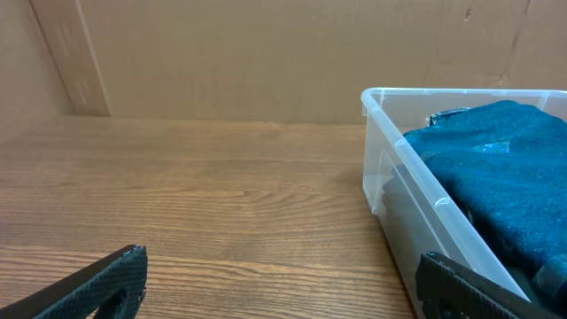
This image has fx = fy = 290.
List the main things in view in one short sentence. There is a wood-grain surface, a pale plastic bin with blue fabric in it, a brown panel behind, and two dark gripper tips.
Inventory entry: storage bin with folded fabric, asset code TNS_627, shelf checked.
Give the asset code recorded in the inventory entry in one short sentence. The asset code is TNS_627.
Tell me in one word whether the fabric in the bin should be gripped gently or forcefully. Gently
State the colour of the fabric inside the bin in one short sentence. The fabric is dark blue.
Between the spot at (265, 53) and the surface at (373, 258), which is at greater depth? The spot at (265, 53).
